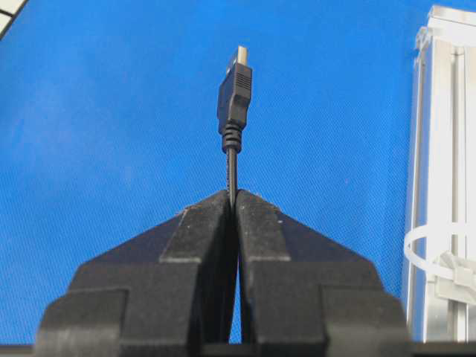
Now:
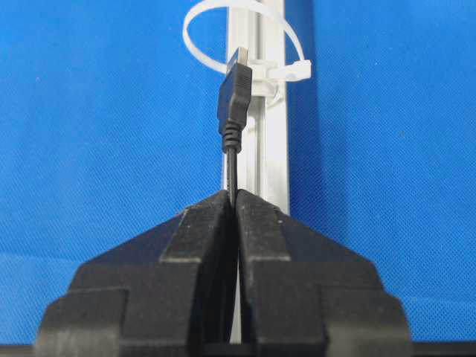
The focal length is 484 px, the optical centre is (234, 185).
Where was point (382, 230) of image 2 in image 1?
out of view
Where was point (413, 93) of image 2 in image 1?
out of view
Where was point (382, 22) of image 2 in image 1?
out of view
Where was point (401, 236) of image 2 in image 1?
out of view
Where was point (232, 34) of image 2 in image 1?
[431, 219]
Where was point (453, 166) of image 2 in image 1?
out of view
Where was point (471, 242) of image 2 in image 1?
out of view
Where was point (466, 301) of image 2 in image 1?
out of view
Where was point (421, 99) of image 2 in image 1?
out of view
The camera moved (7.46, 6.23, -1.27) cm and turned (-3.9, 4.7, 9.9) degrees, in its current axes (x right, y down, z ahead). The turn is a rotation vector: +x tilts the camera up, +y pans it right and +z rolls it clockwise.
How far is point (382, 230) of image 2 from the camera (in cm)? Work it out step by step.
In image 1: out of view, so can't triangulate
Depth by eye ≈ 23.5 cm
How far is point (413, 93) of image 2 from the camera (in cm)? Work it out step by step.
In image 1: out of view, so can't triangulate
Depth by eye ≈ 27.0 cm
